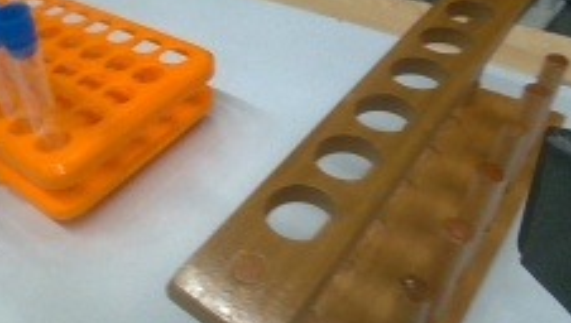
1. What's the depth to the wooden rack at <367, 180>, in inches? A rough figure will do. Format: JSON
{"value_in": 7}
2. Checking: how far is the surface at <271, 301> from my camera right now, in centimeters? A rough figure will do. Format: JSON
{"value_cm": 15}
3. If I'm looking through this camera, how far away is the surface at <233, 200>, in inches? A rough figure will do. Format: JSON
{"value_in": 12}
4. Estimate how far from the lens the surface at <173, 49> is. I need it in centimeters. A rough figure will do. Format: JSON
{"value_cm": 31}
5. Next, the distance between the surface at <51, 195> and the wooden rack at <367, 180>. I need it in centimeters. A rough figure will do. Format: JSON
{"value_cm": 16}
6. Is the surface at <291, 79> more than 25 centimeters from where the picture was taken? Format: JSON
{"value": true}
